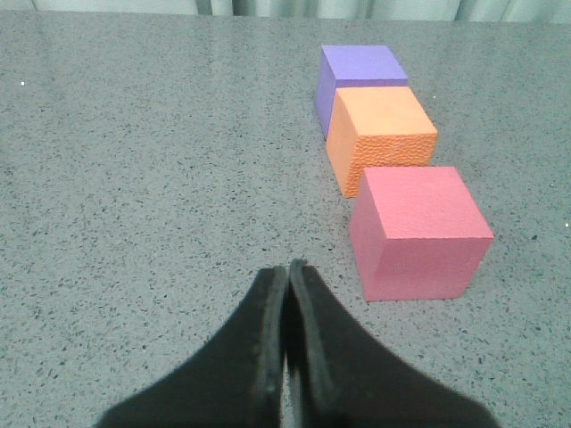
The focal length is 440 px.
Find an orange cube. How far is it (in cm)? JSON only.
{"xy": [381, 127], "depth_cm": 30.4}
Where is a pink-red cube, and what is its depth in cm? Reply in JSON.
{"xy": [421, 234], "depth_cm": 23.2}
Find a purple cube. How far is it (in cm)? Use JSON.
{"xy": [348, 64], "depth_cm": 37.0}
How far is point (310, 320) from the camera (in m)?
0.088
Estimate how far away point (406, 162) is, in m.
0.317
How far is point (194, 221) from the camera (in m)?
0.307
